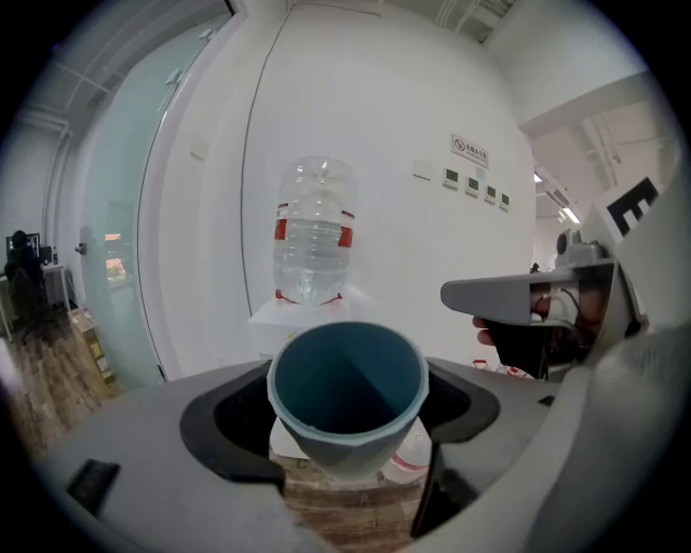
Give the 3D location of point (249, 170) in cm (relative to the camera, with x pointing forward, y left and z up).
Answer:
(56.4, 41.5, 46.1)

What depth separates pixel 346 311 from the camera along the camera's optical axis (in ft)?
1.862

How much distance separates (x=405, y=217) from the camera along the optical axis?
66.6 cm

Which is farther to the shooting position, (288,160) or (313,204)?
(288,160)

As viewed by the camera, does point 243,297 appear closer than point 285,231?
No

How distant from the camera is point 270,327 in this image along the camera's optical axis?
415mm

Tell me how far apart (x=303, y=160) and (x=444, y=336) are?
1.024 metres

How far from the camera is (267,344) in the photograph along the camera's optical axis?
42.2cm

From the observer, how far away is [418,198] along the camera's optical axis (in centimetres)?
65.2

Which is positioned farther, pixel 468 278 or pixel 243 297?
pixel 468 278

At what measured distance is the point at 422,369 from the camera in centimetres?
6.1

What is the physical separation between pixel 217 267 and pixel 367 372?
80.5 cm

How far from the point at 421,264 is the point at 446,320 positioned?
35.8 centimetres

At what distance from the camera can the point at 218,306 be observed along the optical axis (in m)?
0.657

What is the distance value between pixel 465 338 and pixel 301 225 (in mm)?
1061

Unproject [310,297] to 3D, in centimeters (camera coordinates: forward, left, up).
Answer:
(48.8, 11.0, -6.3)

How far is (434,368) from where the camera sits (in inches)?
2.50

